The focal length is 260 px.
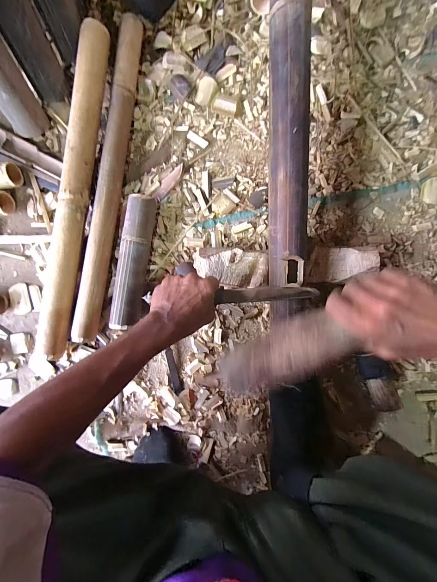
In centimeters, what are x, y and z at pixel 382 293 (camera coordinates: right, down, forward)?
(18.1, 0.3, 30.2)

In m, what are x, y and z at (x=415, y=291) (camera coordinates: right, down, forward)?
(0.206, 0.001, 0.286)

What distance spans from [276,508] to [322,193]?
0.54 metres

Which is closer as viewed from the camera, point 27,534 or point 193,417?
point 27,534

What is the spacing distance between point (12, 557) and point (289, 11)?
27.32 inches

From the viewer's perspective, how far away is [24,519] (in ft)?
0.68

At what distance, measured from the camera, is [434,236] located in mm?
539

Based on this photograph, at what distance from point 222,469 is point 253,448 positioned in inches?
3.21

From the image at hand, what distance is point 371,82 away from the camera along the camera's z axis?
0.54 meters

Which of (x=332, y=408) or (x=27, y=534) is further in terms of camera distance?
(x=332, y=408)

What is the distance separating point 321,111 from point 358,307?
449 millimetres

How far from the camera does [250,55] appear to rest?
54.5 cm

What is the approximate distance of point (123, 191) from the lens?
55.9 cm

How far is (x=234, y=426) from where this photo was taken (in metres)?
0.55

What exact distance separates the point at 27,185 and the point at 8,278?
212 mm

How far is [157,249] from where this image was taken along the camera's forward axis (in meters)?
0.56

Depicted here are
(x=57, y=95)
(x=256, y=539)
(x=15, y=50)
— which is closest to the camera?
(x=256, y=539)

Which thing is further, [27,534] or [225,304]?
[225,304]

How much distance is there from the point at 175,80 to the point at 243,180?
250 mm

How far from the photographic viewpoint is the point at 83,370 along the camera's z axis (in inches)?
12.07

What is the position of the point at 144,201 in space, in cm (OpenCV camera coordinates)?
(-14.4, -17.1, 50.2)

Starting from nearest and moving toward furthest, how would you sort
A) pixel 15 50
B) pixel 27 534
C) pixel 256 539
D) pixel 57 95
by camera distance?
1. pixel 27 534
2. pixel 256 539
3. pixel 15 50
4. pixel 57 95

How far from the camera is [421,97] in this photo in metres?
0.54
